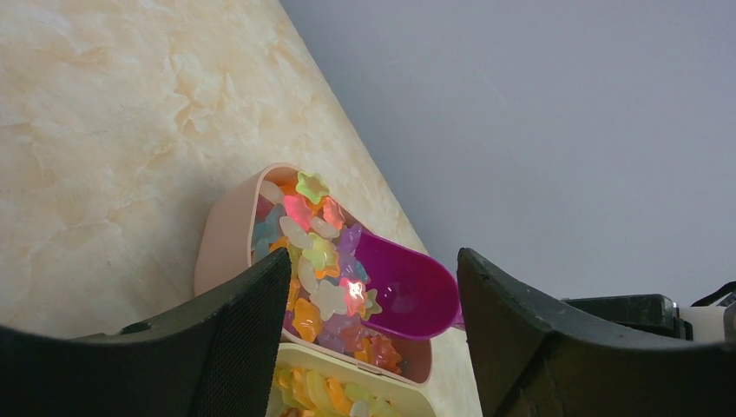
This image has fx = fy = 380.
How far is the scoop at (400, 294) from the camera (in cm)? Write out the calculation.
Actual size ≈ 5.7 cm
Endpoints: (385, 332), (418, 253)
Apparent size = sqrt((418 - 385)^2 + (332 - 253)^2) = 86 px
Distance = focal length * actual size / apparent size = 380 * 5.7 / 86 = 25.2 cm
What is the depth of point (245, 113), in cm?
26.9
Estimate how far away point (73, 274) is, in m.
0.14
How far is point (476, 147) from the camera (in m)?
0.50
